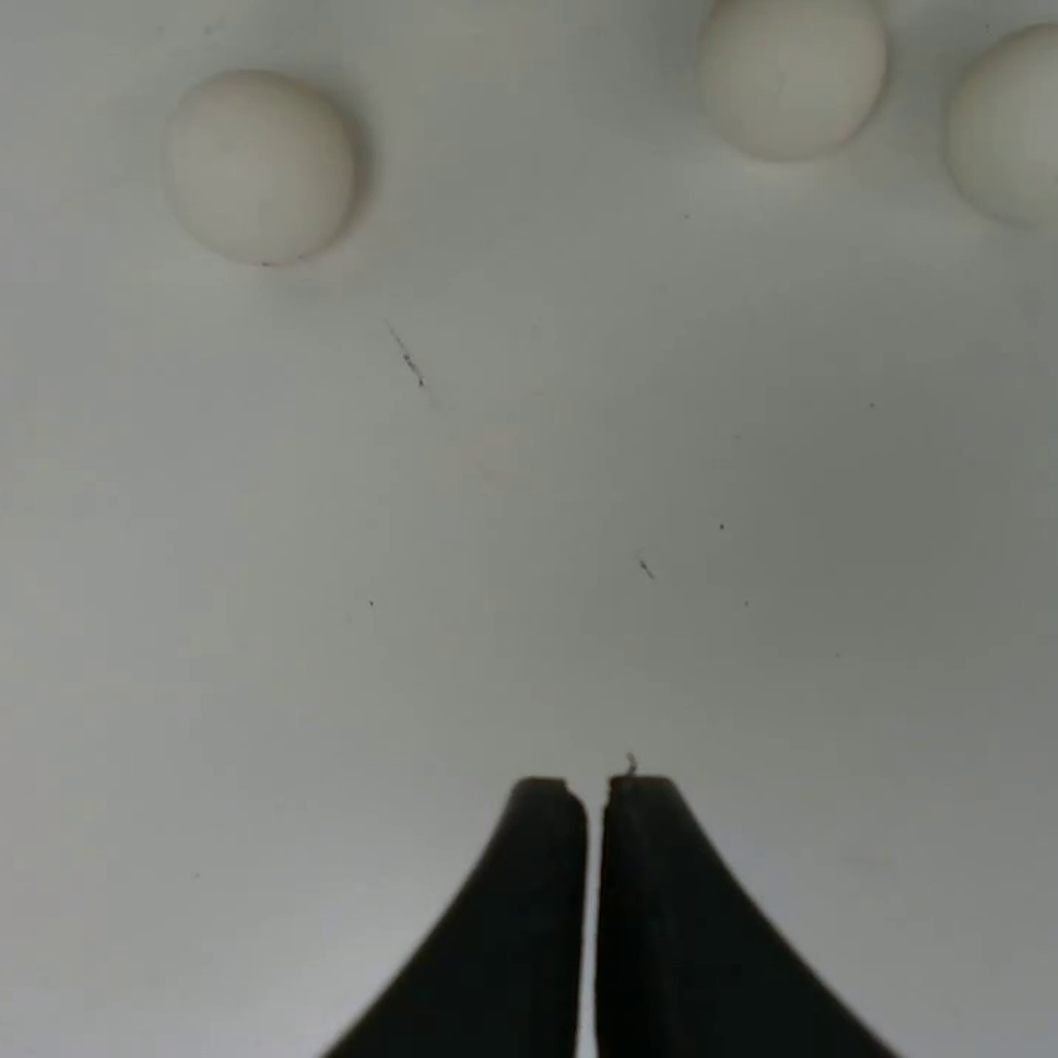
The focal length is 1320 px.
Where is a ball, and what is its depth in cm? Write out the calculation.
Location: (256, 156)
Opposite edges: (260, 71), (260, 263)
Apparent size = 263 - 71 = 192 px
True size ≈ 3.9 cm
Distance from the camera = focal length × true size / apparent size = 1320 × 3.9 / 192 = 26.8 cm
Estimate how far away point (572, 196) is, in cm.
30.3
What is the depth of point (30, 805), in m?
0.29
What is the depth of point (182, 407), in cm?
29.9
